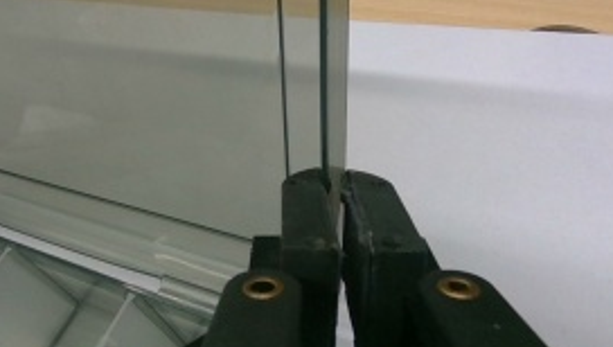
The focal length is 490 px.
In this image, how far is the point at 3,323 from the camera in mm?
145

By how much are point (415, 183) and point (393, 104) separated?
0.04 m

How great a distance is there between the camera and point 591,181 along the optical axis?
6.86 inches

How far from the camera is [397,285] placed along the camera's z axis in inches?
2.85

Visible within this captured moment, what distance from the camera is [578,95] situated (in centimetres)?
19.9

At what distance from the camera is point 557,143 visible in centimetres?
18.7

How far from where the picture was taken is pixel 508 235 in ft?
0.55

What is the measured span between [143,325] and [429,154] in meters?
0.12

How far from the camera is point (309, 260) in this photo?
74mm

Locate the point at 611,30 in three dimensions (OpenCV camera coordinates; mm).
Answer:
(155, -73, 254)

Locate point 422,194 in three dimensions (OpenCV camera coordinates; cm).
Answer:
(4.3, 0.8, 18.2)

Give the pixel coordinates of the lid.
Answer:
[98, 125]

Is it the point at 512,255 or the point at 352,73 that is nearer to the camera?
the point at 512,255

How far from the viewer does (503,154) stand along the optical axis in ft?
0.61

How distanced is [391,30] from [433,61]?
33 millimetres

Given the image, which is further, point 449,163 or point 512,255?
point 449,163

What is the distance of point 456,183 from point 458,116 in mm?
35

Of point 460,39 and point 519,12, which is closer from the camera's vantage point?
point 460,39
